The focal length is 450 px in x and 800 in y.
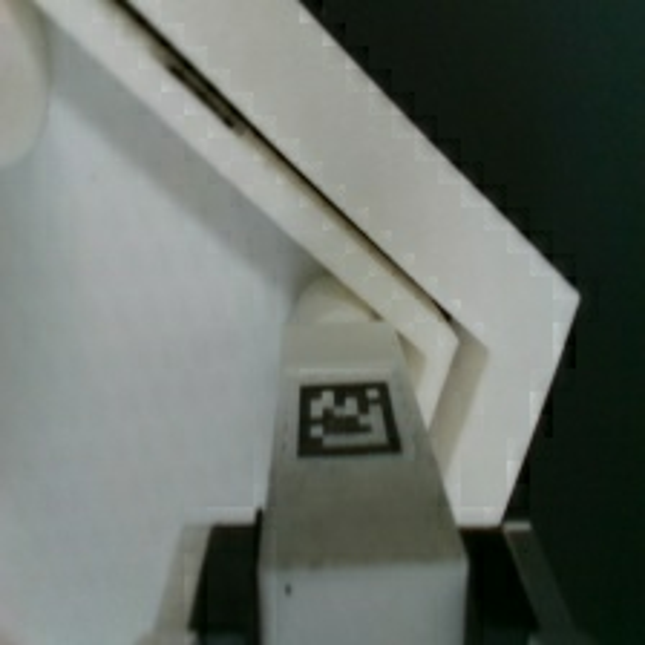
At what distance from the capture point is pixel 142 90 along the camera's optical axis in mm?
114

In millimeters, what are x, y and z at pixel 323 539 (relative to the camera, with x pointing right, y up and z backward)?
(0, -18, -67)

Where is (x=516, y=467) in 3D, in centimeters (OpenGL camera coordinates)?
(5.6, -2.5, -13.6)

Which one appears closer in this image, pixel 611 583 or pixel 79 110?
pixel 79 110

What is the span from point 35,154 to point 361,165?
100 mm

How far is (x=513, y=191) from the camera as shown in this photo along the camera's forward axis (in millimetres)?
153

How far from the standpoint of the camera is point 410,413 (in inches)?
3.42

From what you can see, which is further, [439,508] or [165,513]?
[165,513]

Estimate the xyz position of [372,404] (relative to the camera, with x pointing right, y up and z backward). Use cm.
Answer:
(0.9, -1.0, -8.9)

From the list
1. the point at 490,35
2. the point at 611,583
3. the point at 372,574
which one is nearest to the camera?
the point at 372,574

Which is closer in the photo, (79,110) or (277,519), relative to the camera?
(277,519)

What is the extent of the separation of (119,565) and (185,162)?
0.08 m

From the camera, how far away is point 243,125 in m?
0.12

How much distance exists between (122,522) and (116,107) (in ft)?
0.26

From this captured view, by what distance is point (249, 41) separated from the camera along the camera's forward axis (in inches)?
4.48

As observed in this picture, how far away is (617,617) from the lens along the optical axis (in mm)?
181

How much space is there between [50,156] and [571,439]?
0.18 meters

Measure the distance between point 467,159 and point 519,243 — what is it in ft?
0.10

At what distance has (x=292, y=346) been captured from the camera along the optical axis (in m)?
0.10

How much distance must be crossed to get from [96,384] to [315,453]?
103 mm

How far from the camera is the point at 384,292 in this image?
127 mm

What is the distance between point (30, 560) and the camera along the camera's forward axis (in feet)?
0.52

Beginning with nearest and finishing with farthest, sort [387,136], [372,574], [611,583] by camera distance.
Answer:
[372,574]
[387,136]
[611,583]
